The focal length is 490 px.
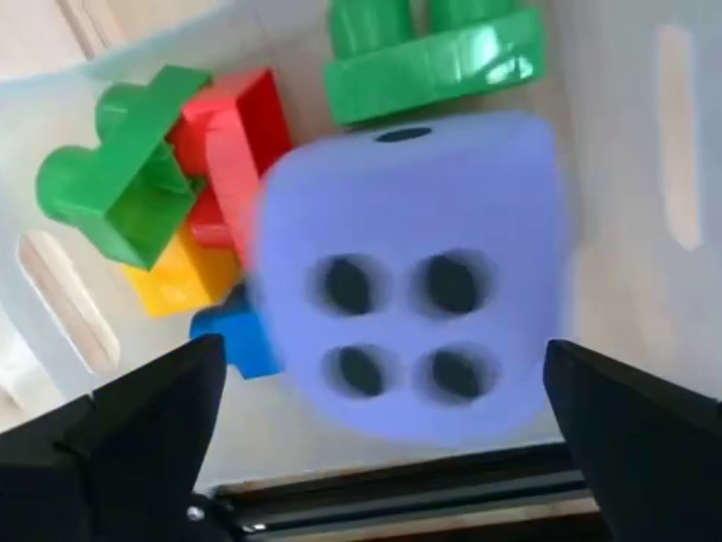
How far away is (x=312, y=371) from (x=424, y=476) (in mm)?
156

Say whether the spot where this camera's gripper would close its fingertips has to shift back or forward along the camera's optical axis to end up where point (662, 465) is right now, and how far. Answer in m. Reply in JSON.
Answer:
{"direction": "back", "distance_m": 0.035}

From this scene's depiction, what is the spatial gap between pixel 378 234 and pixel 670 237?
139 mm

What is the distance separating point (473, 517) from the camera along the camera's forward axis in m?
0.274

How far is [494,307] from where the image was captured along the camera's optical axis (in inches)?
4.66

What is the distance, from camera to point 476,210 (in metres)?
0.112

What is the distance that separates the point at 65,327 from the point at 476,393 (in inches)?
8.70

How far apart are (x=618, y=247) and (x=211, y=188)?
0.517 feet

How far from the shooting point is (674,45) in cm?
16.6

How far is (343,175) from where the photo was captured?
11.7 cm

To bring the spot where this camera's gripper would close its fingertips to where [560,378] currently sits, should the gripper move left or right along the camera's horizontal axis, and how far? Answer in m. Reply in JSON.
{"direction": "right", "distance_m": 0.035}

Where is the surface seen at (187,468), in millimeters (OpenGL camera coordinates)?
(-32, -36, -87)

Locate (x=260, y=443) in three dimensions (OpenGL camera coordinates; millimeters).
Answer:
(-56, -96, -268)

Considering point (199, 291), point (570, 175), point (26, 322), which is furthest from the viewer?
point (26, 322)

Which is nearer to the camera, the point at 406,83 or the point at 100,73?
the point at 406,83

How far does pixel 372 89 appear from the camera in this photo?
13.6cm

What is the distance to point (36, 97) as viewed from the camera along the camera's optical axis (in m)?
0.196

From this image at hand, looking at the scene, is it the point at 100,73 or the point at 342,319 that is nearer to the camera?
the point at 342,319

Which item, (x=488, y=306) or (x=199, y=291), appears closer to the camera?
(x=488, y=306)

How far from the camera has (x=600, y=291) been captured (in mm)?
207

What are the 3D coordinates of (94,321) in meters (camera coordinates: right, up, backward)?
(-0.137, -0.026, -0.244)

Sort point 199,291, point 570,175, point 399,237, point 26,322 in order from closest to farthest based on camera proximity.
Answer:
point 399,237 → point 199,291 → point 570,175 → point 26,322

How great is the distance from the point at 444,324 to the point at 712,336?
15.5cm

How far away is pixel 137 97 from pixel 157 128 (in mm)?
22

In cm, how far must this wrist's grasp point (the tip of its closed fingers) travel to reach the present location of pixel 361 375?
2.3

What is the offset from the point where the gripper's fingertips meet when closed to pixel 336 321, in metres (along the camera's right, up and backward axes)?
(-0.012, 0.006, -0.016)

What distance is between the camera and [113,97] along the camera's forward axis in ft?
0.532
